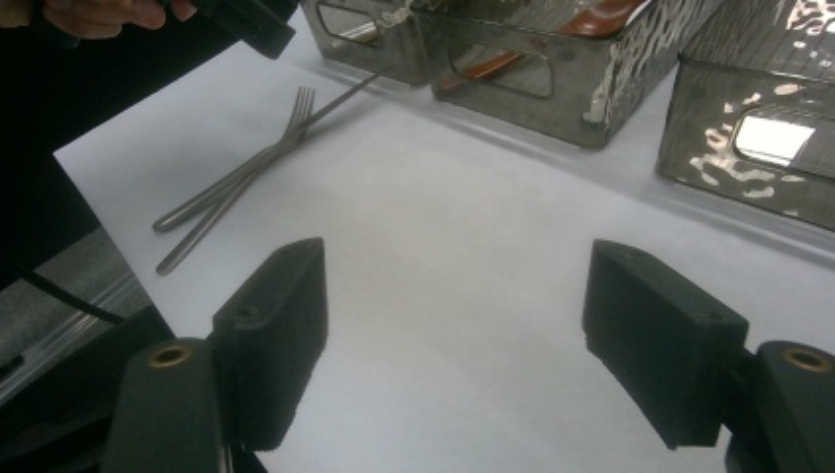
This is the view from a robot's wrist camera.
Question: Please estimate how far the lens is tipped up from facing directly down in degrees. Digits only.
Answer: 41

